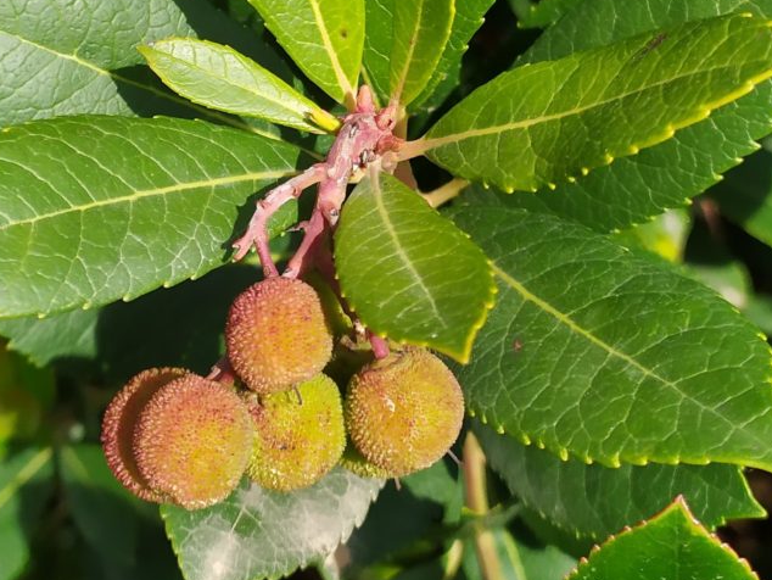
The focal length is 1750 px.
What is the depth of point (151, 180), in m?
0.28
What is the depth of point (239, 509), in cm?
30.8
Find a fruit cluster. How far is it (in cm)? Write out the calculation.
Pixel: (278, 410)
Edge pixels: (102, 431), (458, 385)
Apparent span = √((458 − 102)² + (431 − 385)²) = 359 px
Physical span ≈ 5.6 cm
Distance from the camera = focal length × physical span ÷ apparent span = 1750 × 5.6 ÷ 359 = 27.3 cm
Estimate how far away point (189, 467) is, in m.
0.27
